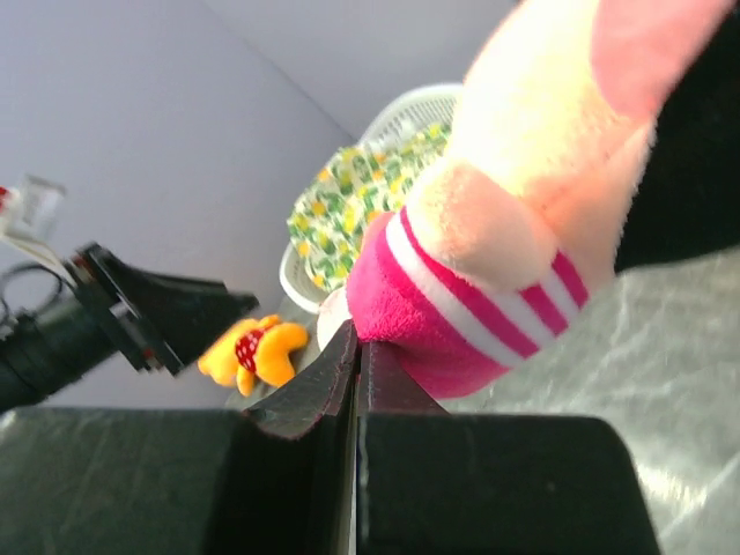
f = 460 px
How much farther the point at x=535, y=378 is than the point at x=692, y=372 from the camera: 8.3 cm.
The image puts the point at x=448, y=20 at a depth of 58.5 cm.
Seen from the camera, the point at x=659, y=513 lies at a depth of 29.3 cm.
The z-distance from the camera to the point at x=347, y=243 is 61.9 cm.
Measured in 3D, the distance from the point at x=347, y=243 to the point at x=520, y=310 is 50.8 cm.
